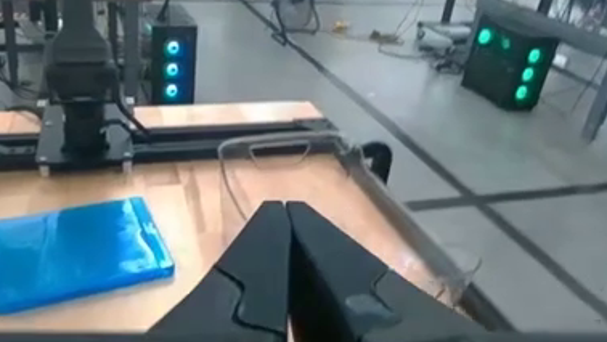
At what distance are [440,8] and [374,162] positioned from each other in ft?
16.483

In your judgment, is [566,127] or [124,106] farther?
[566,127]

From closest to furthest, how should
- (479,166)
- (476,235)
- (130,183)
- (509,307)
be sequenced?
(130,183)
(509,307)
(476,235)
(479,166)

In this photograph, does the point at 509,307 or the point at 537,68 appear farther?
the point at 537,68

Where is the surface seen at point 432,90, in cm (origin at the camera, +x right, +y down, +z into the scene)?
(91.5, -58.3, 383.7)

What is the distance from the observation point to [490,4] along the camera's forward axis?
385.5 cm

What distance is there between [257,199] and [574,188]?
2.577 m

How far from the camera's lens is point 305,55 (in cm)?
416.1

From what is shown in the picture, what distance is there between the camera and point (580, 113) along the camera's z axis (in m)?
3.737

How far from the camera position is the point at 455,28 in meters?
4.731

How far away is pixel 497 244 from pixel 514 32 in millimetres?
1866

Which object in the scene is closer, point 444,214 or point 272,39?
point 444,214

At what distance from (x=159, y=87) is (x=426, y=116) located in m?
1.696

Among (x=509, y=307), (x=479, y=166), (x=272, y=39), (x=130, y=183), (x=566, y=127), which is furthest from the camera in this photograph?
(x=272, y=39)

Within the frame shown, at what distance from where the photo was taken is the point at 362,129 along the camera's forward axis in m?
3.104

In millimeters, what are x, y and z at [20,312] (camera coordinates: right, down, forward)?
(-260, 130, 453)

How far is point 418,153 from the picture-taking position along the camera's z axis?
2.937m

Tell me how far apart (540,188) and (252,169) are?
2.388m

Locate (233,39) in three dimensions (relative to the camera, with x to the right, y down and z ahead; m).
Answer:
(-0.596, -1.115, 4.297)

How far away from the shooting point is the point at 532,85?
3.641 m

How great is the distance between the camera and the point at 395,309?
0.213 ft

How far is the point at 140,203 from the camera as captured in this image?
608 millimetres

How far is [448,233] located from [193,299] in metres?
2.338
